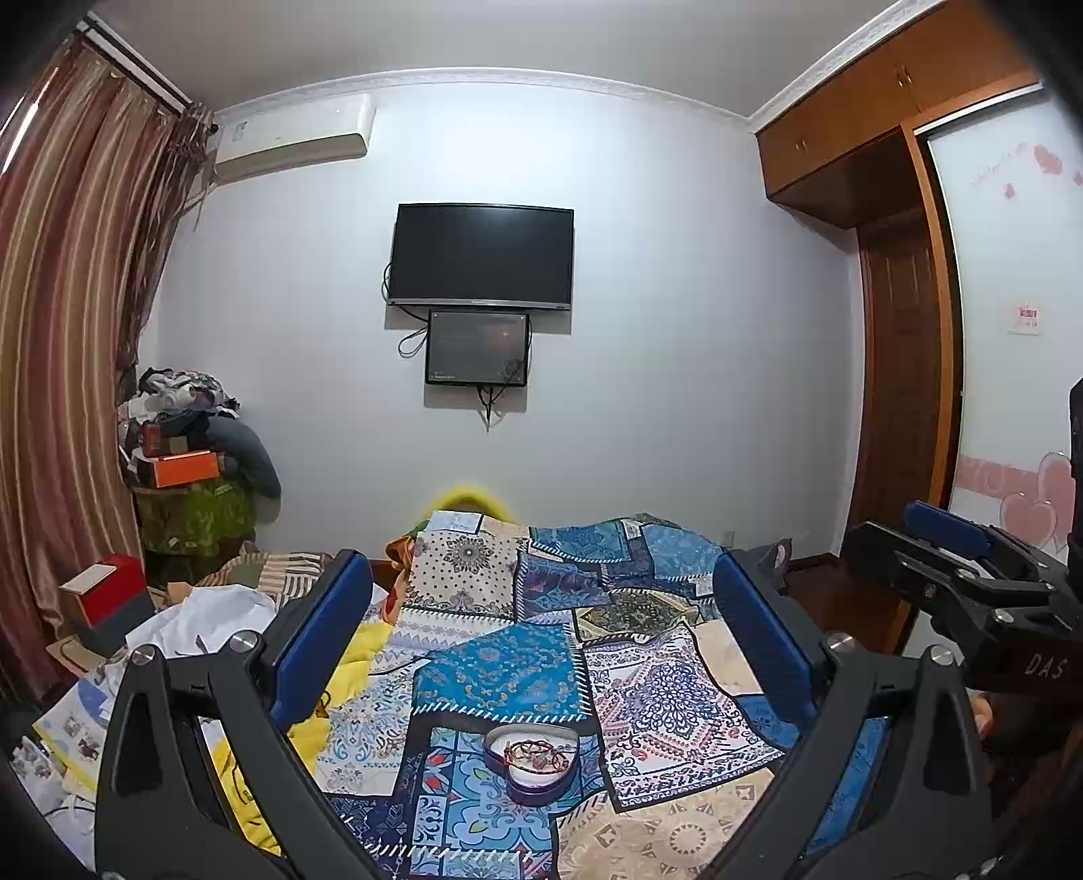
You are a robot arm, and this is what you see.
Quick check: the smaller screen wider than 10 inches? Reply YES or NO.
YES
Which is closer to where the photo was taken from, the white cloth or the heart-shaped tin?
the heart-shaped tin
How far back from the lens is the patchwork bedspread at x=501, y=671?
19.5 inches
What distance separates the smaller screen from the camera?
61.3 inches
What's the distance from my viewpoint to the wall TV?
59.9 inches
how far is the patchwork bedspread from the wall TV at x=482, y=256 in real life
57.6 inches
